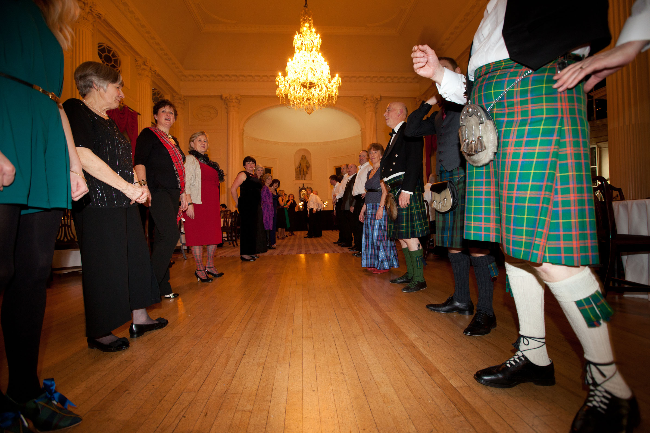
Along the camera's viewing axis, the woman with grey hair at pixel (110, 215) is 183 centimetres out.
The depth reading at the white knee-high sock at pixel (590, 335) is 117 centimetres.
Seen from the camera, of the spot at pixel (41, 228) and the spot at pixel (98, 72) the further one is the spot at pixel (98, 72).
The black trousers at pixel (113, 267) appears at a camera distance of 184 centimetres.
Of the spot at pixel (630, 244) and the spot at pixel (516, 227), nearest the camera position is the spot at pixel (516, 227).
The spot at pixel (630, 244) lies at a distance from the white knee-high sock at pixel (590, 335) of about 187 centimetres.
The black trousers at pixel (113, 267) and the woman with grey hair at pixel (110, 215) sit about 26 centimetres from each other.
